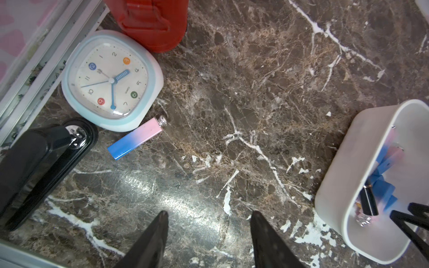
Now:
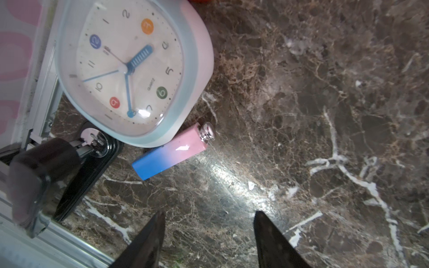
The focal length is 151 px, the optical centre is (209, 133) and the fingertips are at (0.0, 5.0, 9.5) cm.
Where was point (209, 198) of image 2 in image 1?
[167, 174]
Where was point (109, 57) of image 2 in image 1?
[100, 75]
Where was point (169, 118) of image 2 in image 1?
[138, 109]
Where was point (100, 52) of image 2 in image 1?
[95, 72]
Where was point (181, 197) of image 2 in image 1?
[144, 178]
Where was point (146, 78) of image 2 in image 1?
[124, 87]
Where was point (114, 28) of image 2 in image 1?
[106, 60]
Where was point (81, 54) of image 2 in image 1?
[80, 73]
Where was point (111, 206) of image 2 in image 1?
[77, 201]
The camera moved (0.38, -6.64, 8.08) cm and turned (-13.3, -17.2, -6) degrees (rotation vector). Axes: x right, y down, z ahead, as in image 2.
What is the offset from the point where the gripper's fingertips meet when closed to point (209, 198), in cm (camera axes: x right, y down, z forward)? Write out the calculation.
Same point in image 1: (167, 174)
Lens distortion: small
Corrected for the turn = (167, 174) rotated by (13.3, 17.2, 6) degrees = (212, 135)
Shift in y = 135 − 198 = -63 px
Pixels from centre = 135 − 133 = 2 px
Depth = (focal length × move down − pixels from centre × move ahead) / shift = (151 × (-6.64) − 2 × 8.08) / (-63) = (-1002.64 − 16.16) / (-63) = -1018.8 / (-63) = 16.2 cm
Right of the camera ≈ 0.0 cm
Down from the camera ≈ 6.6 cm
Offset = (right, down, depth) − fingertips = (0.0, 6.6, 16.2) − (0.0, 5.0, 9.5) = (0.0, 1.6, 6.7) cm
If I closed now, would that point be between the fingertips? no
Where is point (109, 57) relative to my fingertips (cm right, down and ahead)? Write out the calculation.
Same point in image 1: (100, 75)
Lens distortion: small
Corrected for the turn = (100, 75) rotated by (13.3, 17.2, 6) degrees = (157, 34)
Shift in x = 157 − 109 = 48 px
Pixels from centre = 157 − 209 = -52 px
Depth = (focal length × move right − pixels from centre × move ahead) / shift = (151 × 0.38 − (-52) × 8.08) / 48 = (57.38 − (-420.16)) / 48 = 477.54 / 48 = 9.9 cm
Right of the camera ≈ -6.6 cm
Down from the camera ≈ -4.7 cm
Offset = (right, down, depth) − fingertips = (-6.6, -4.7, 9.9) − (0.0, 5.0, 9.5) = (-6.6, -9.7, 0.4) cm
If I closed now, would that point be between the fingertips? no
